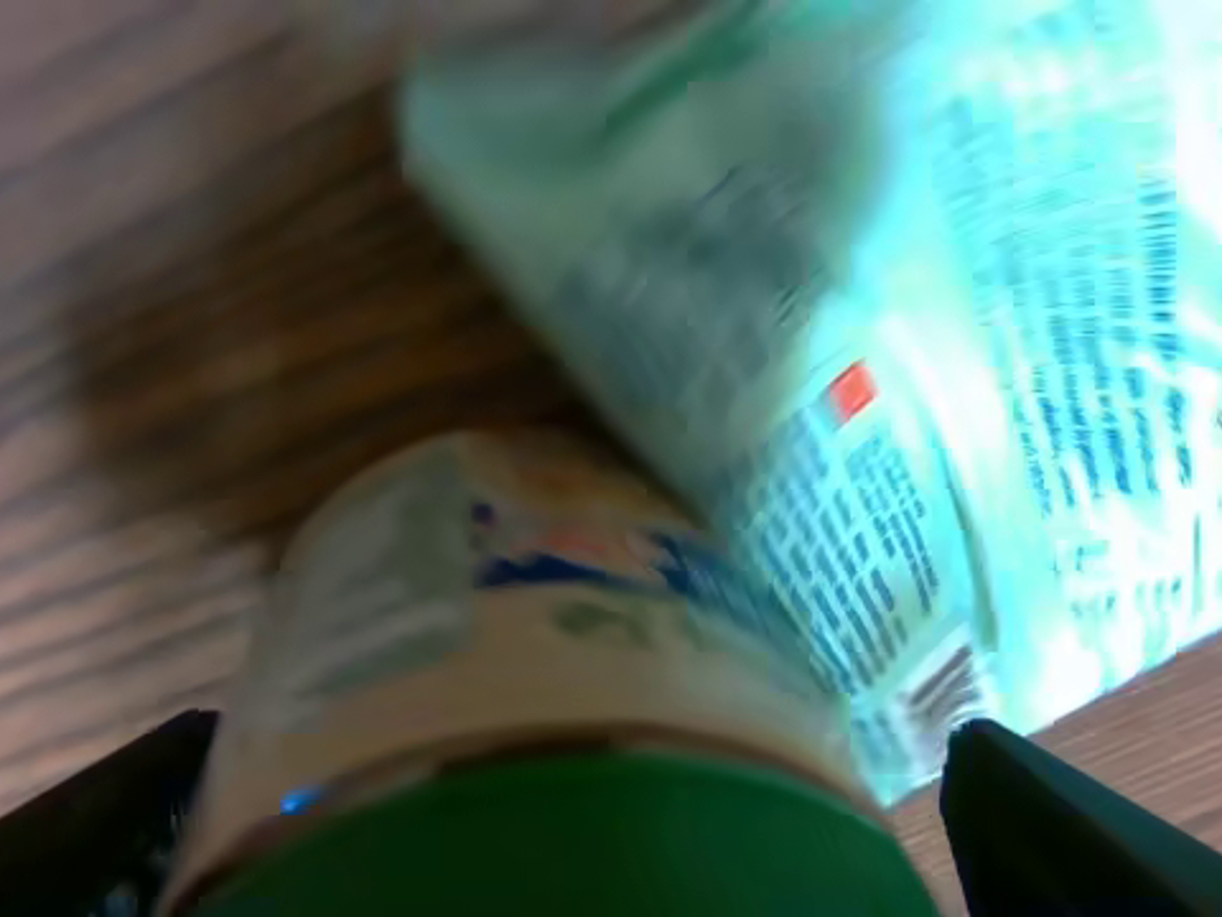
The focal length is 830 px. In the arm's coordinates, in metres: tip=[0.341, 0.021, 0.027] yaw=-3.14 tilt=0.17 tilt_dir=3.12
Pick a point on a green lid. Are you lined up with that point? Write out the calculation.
Green lid: pixel (581, 831)
Going straight down, the gripper lands at: (561, 596)
Offset right in the image: about -0.007 m, ignoring height (the point only appears right of the landing spot because of the viewpoint)
Offset up in the image: about 0.027 m, ignoring height (the point only appears below the landing spot because of the viewpoint)
Image right, in the arm's axes = (cos(yaw), sin(yaw)) = (cos(-3.14), sin(-3.14)) = (-1.000, -0.002)
Image up, in the arm's axes = (-sin(yaw), cos(yaw)) = (0.002, -1.000)
Move = offset right * image right + offset up * image up = -0.007 * (-1.000, -0.002) + 0.027 * (0.002, -1.000) = (0.007, -0.027) m
Goal = tip + move = (0.341, 0.021) + (0.007, -0.027) = (0.348, -0.006) m
Length of the move = sqrt(0.007^2 + (-0.027)^2) = 0.028 m
Lined up (within 0.02 m)? 0.028 >= 0.02, so no
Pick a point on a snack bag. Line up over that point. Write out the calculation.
Snack bag: pixel (874, 230)
Going straight down, the gripper lands at: (561, 596)
Offset right in the image: about 0.037 m
Offset up in the image: about 0.054 m
Image right, in the arm's axes = (cos(yaw), sin(yaw)) = (cos(-3.14), sin(-3.14)) = (-1.000, -0.002)
Image up, in the arm's axes = (-sin(yaw), cos(yaw)) = (0.002, -1.000)
Move = offset right * image right + offset up * image up = 0.037 * (-1.000, -0.002) + 0.054 * (0.002, -1.000) = (-0.037, -0.054) m
Goal = tip + move = (0.341, 0.021) + (-0.037, -0.054) = (0.304, -0.033) m
Length of the move = sqrt((-0.037)^2 + (-0.054)^2) = 0.065 m
Lined up already (within 0.02 m)? 0.065 >= 0.02, so no
